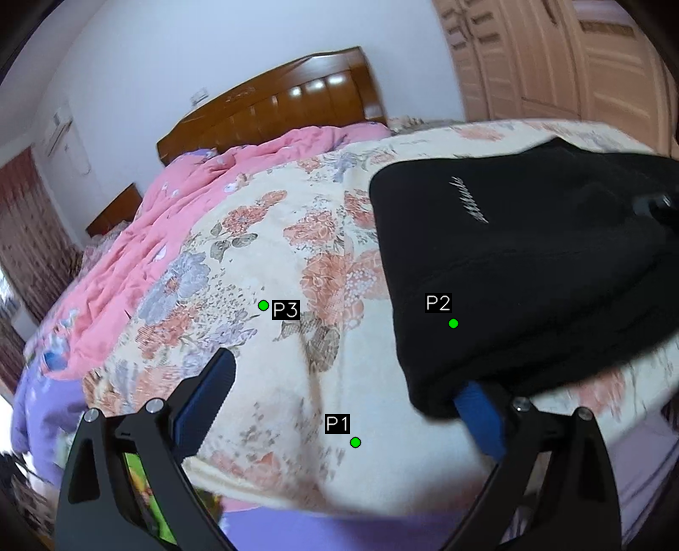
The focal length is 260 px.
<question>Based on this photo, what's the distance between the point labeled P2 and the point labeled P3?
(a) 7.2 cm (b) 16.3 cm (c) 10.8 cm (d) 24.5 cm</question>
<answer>b</answer>
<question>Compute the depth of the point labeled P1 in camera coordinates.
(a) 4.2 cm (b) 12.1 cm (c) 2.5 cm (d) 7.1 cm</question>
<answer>b</answer>
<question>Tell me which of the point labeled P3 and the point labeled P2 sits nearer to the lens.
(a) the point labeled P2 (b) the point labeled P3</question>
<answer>a</answer>
